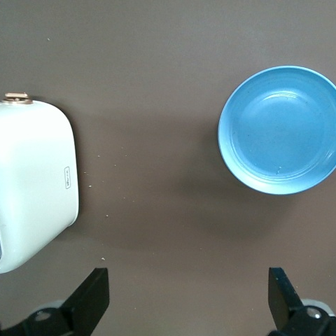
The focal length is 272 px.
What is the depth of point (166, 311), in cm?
58.0
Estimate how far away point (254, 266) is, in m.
0.524
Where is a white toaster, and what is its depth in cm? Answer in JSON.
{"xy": [29, 181], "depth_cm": 36.2}
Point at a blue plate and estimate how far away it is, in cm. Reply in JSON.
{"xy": [285, 129], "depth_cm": 43.2}
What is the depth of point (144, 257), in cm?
53.9
